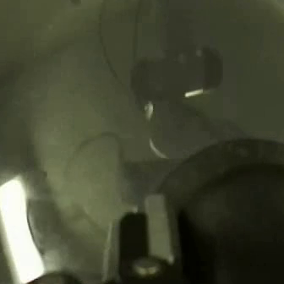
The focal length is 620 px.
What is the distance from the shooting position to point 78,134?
0.710 ft

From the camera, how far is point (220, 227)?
6.08 inches

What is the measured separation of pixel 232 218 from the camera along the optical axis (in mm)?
155

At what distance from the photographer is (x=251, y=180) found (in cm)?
15.9

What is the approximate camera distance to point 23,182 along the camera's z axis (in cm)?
21.6

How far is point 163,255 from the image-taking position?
132 mm

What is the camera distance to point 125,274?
0.12m

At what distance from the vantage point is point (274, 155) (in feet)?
0.54
